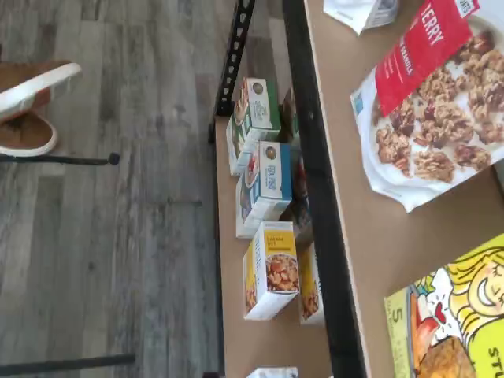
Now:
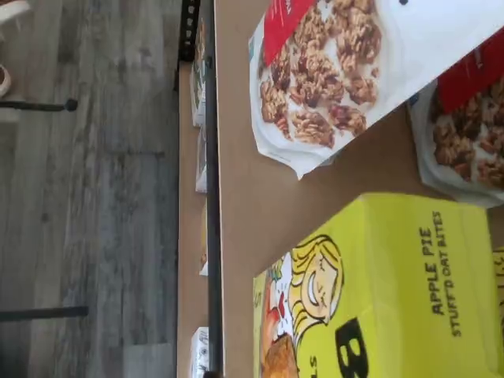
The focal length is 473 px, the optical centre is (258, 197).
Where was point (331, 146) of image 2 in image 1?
[448, 181]
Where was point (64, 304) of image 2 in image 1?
[111, 352]
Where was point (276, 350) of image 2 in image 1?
[436, 353]
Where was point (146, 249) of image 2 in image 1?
[188, 295]
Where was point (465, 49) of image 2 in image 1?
out of view
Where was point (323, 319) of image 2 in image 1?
[502, 315]
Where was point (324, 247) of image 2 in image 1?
[498, 257]
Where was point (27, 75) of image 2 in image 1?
[71, 132]
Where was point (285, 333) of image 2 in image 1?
[449, 336]
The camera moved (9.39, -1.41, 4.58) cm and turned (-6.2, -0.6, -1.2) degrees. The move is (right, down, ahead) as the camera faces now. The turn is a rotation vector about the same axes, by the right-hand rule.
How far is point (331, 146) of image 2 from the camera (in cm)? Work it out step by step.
Same point in image 1: (448, 181)
Lens distortion: small
Without the rotation = (448, 181) rotated by (6.2, 0.6, 1.2) degrees = (456, 133)
Parallax in x = 456 - 331 = 125 px
Pixels from centre = 456 - 258 = 198 px
Depth = (focal length * move right - pixels from centre * move ahead) / parallax = (473 * 9.39 - 198 * 4.58) / 125 = (4441.47 - 906.84) / 125 = 3534.63 / 125 = 28.3 cm
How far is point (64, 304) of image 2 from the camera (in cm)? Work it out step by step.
Same point in image 1: (111, 352)
Lens distortion: small
Without the rotation = (111, 352) rotated by (6.2, 0.6, 1.2) degrees = (118, 294)
Parallax in x = 118 - 64 = 54 px
Pixels from centre = 118 - 258 = -140 px
Depth = (focal length * move right - pixels from centre * move ahead) / parallax = (473 * 9.39 - (-140) * 4.58) / 54 = (4441.47 - (-641.2)) / 54 = 5082.67 / 54 = 94.1 cm
